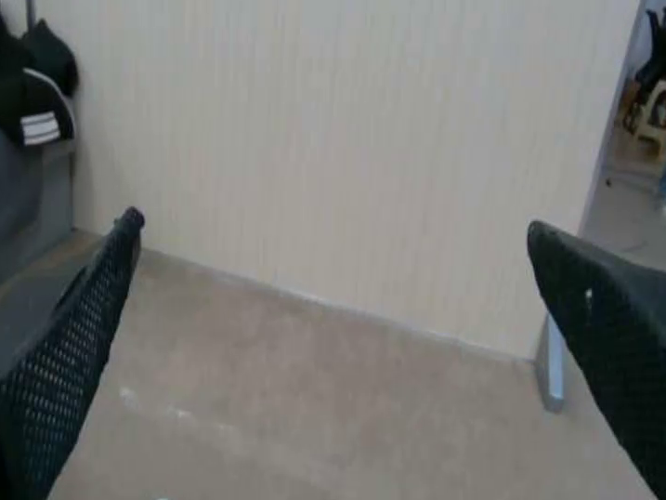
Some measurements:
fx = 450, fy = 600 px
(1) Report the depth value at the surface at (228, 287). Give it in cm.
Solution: 112.1 centimeters
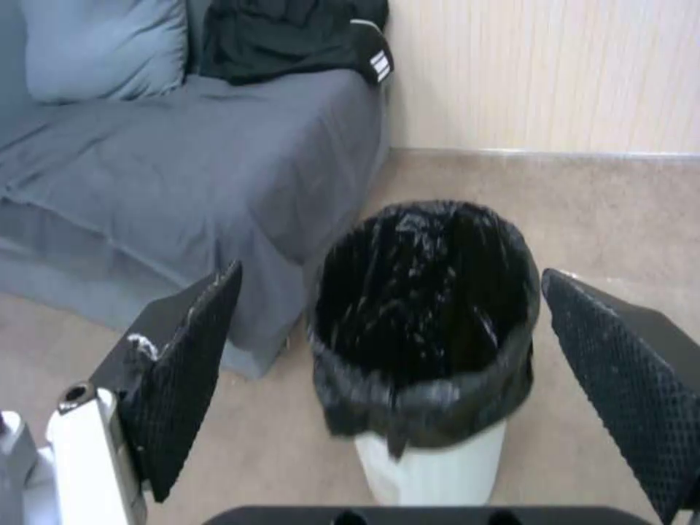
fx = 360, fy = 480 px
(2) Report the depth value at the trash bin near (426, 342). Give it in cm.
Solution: 56.5 centimeters
